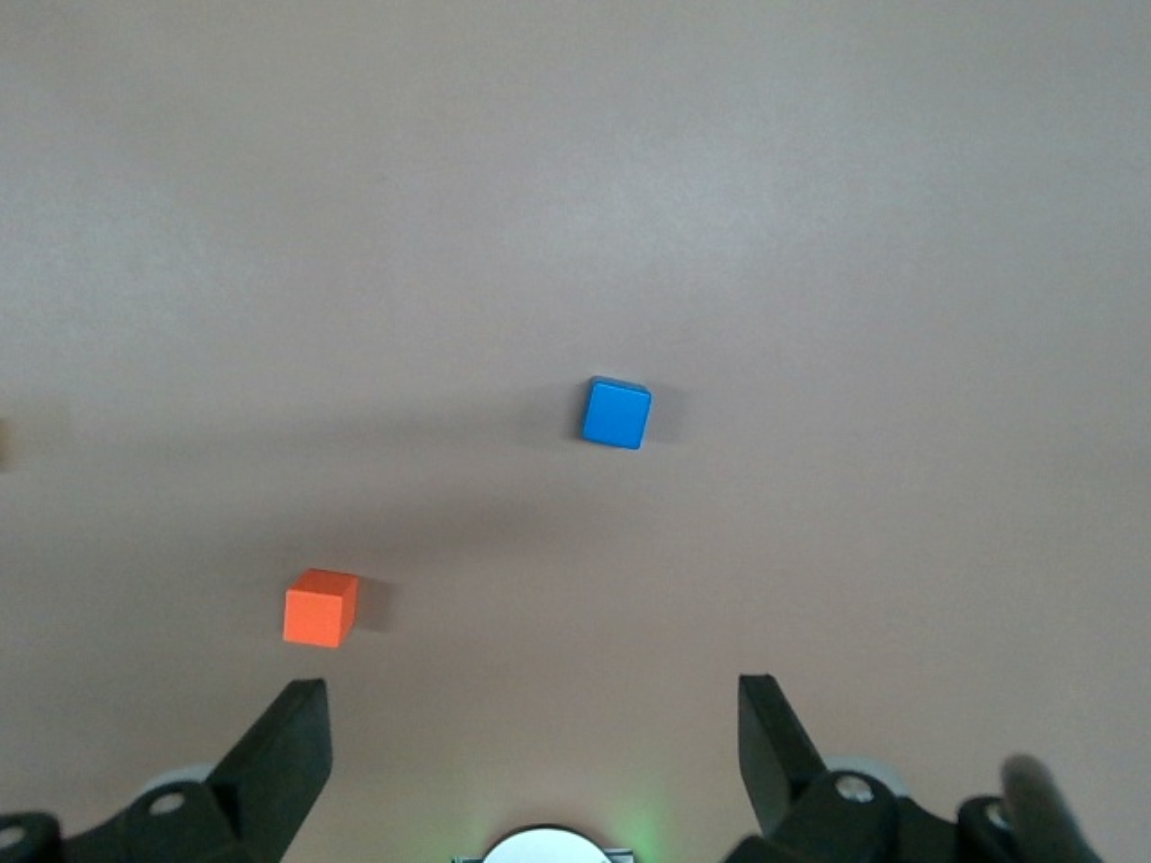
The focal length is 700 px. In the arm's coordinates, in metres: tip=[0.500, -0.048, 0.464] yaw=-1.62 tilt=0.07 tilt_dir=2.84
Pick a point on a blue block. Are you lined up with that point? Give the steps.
Blue block: pixel (614, 421)
Going straight down, the gripper lands at: (571, 405)
Error right in the picture ≈ 0.036 m
Error up in the picture ≈ -0.007 m
Picture right, in the arm's axes = (cos(yaw), sin(yaw)) = (cos(-1.62), sin(-1.62)) = (-0.049, -0.999)
Picture up, in the arm's axes = (-sin(yaw), cos(yaw)) = (0.999, -0.049)
Move = error right * picture right + error up * picture up = 0.036 * (-0.049, -0.999) + (-0.007) * (0.999, -0.049) = (-0.009, -0.036) m
New position = tip + move = (0.500, -0.048) + (-0.009, -0.036) = (0.491, -0.084) m
Length of the move = sqrt((-0.009)^2 + (-0.036)^2) = 0.037 m
Lined up (within 0.02 m)? 0.037 >= 0.02, so no
